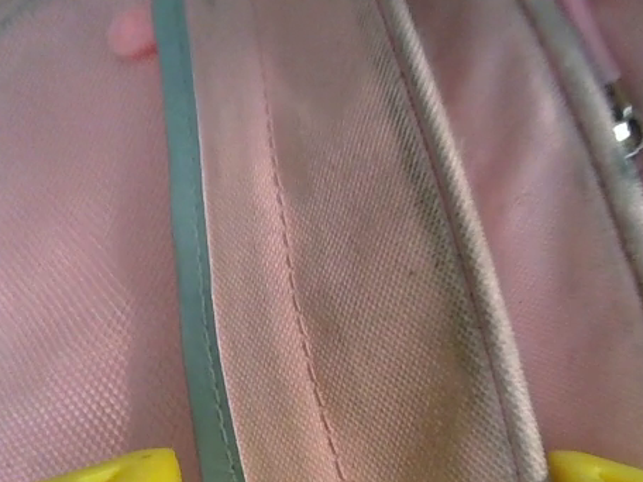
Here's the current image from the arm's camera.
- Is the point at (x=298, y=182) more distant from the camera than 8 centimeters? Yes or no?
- yes
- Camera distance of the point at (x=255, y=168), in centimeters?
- about 12 centimeters
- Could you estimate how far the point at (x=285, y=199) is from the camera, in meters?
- about 0.11 meters
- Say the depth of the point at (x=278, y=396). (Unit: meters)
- about 0.10 meters
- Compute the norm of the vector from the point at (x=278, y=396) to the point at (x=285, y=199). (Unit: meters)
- about 0.04 meters
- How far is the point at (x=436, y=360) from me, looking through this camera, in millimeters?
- about 93 millimeters
